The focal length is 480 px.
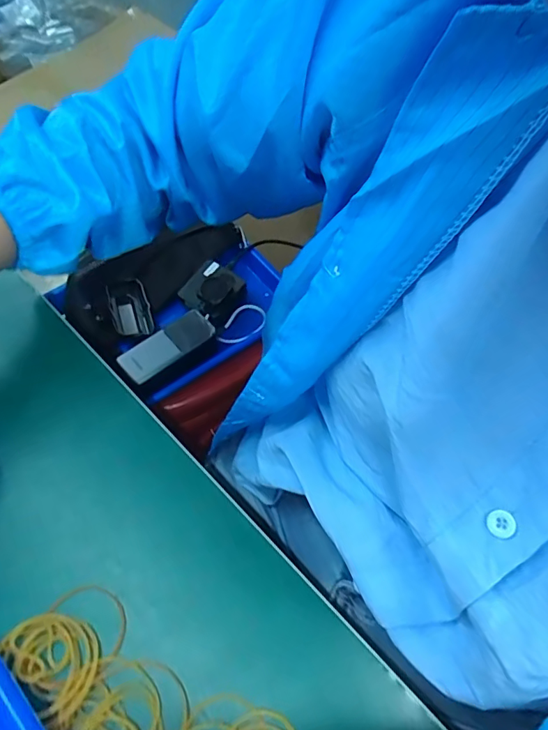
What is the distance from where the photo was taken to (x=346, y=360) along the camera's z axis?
0.263m

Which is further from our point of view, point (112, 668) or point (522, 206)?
point (112, 668)

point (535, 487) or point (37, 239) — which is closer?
point (535, 487)

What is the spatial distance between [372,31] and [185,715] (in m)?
0.320

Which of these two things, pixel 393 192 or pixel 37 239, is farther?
pixel 37 239

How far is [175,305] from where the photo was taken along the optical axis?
2.248 feet

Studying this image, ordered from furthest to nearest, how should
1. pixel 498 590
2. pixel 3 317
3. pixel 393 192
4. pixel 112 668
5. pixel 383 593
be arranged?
pixel 3 317 → pixel 383 593 → pixel 112 668 → pixel 498 590 → pixel 393 192

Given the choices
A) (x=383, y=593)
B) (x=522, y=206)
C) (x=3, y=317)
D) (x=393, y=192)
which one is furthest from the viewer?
(x=3, y=317)

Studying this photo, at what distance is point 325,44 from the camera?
215 millimetres

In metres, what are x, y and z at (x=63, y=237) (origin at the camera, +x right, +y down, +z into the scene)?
(-0.137, -0.083, 0.306)

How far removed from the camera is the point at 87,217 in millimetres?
298

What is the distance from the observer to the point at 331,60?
214 millimetres

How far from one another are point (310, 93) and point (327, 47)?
1.9 centimetres

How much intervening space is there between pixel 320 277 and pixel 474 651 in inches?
7.89

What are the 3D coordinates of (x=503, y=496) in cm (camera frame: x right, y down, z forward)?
(10.6, 6.0, 22.3)

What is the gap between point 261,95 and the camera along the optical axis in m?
0.249

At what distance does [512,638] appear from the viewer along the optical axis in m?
0.213

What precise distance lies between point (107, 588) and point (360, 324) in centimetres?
20.5

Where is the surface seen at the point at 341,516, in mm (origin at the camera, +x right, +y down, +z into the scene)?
(41, 92, 293)

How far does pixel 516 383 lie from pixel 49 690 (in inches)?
10.71

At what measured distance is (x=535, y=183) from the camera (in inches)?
6.64

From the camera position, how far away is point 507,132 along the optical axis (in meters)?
0.164

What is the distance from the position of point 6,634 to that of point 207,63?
340mm
